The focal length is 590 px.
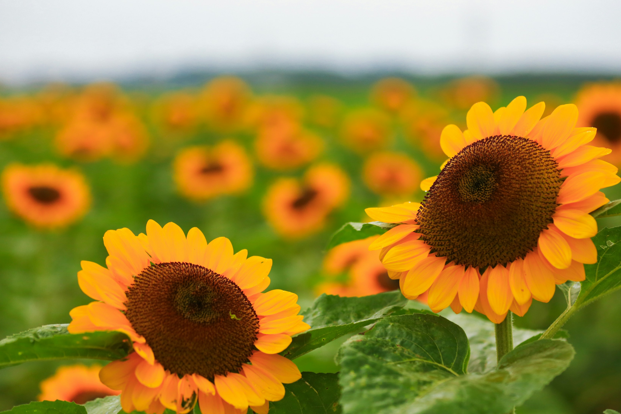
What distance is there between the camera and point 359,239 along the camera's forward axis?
4.08 feet

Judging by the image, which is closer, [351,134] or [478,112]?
[478,112]

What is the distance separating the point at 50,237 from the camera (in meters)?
4.28

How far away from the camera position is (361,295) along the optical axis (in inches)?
54.3

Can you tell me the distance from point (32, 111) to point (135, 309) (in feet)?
21.8

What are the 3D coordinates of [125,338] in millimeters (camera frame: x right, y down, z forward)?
(-253, 180, 810)

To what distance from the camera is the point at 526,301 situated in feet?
2.68

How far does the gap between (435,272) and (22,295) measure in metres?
3.69

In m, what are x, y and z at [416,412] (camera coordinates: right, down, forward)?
(0.12, 0.23, 0.66)

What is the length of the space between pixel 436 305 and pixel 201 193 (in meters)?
4.31

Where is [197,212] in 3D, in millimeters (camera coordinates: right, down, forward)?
(-1210, 62, 6289)

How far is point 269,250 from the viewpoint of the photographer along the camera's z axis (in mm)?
4679

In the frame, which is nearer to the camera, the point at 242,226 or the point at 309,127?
the point at 242,226

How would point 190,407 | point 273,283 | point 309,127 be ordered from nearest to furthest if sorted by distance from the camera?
point 190,407, point 273,283, point 309,127

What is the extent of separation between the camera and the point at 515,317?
2714mm

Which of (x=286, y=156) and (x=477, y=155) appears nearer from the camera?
(x=477, y=155)

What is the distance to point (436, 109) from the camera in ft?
24.2

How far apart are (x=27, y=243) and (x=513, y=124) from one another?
13.4ft

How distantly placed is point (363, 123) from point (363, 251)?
175 inches

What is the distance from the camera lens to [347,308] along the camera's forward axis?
3.40ft

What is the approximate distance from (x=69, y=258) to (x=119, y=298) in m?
4.02

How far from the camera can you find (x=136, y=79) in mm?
11442

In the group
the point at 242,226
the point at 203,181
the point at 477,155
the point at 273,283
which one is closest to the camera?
the point at 477,155
